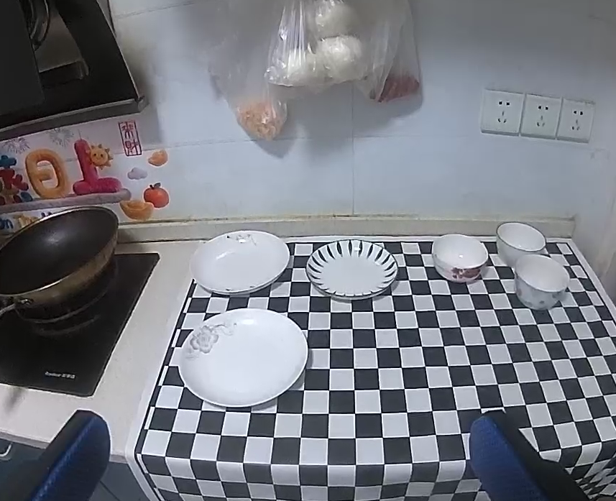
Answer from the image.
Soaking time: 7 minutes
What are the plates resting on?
a checkered cloth
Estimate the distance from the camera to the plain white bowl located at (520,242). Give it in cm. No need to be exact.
Approximately 87 cm.
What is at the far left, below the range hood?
a frying pan
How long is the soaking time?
The soaking time is 7 minutes.
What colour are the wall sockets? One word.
White
